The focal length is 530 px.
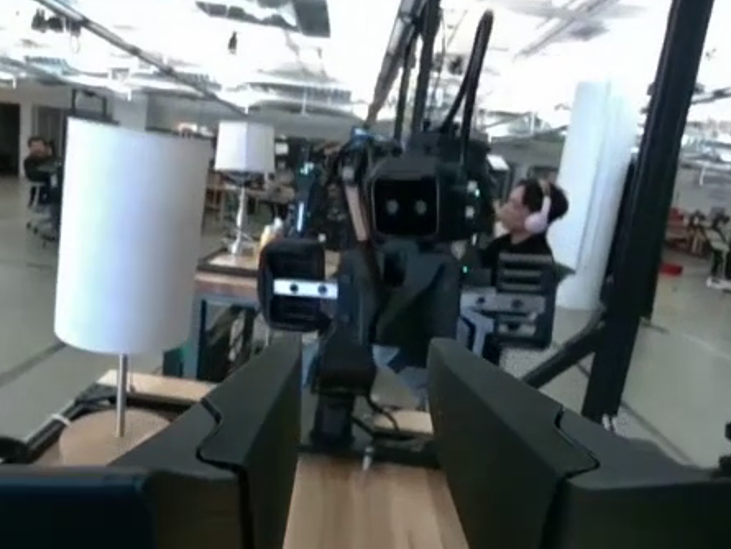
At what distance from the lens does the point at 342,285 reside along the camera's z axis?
13.69 inches

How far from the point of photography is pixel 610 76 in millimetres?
4749

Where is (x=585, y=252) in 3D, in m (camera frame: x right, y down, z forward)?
(2.002, -0.203, 5.062)

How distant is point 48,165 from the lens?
513.0 cm

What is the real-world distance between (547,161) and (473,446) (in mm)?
5503

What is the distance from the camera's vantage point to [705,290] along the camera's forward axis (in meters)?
5.917

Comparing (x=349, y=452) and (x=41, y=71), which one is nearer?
(x=349, y=452)

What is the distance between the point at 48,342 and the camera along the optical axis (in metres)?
3.208

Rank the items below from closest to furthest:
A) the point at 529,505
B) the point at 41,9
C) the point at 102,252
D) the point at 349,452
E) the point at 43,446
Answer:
1. the point at 529,505
2. the point at 102,252
3. the point at 43,446
4. the point at 349,452
5. the point at 41,9

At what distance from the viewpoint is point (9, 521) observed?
0.109ft

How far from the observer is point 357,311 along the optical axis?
0.331 m

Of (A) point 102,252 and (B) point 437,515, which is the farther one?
(B) point 437,515

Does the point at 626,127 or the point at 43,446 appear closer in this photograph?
the point at 43,446

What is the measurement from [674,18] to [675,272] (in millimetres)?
5922

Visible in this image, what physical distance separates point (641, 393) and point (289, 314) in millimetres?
3805

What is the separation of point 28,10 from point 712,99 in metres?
6.386

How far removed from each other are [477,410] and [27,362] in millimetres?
3451

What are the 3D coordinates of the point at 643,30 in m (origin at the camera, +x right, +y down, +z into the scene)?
(2.316, -2.049, 4.657)

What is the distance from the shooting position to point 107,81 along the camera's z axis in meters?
5.069

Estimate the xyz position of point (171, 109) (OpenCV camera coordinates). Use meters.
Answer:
(-1.962, -1.667, 5.210)

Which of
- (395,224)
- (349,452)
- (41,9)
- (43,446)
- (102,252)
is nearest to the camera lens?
(395,224)

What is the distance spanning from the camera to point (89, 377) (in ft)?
9.308

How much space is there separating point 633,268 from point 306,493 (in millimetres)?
511
